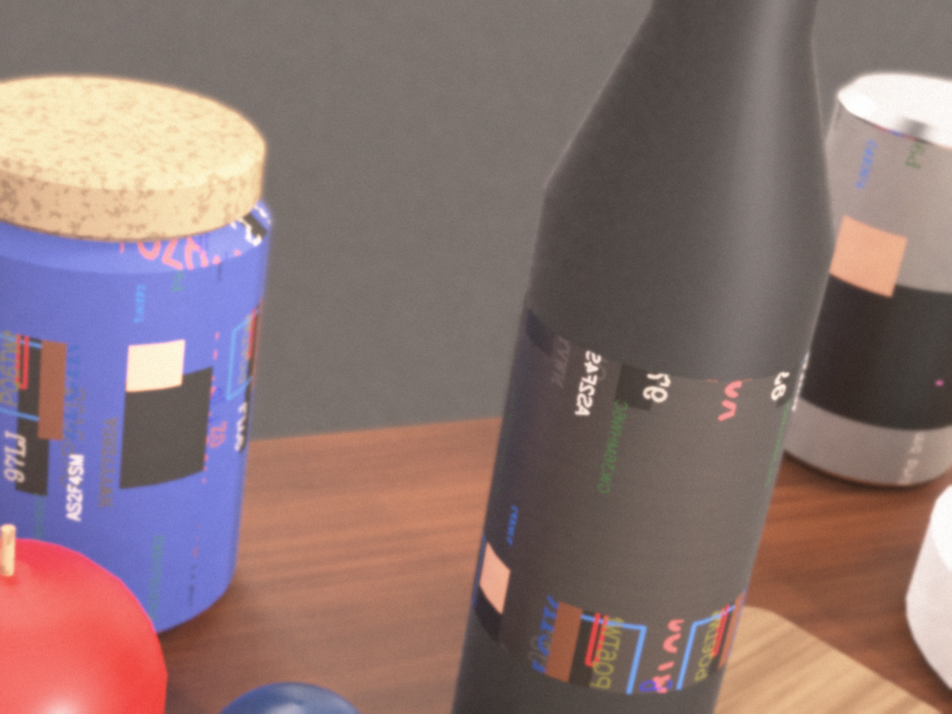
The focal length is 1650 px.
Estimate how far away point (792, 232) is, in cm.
31.1
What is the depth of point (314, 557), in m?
0.452
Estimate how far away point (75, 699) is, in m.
0.311
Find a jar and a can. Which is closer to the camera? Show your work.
Jar: pixel (129, 329), depth ~ 36.0 cm
Can: pixel (884, 293), depth ~ 50.5 cm
Depths: 36.0 < 50.5
Closer: jar
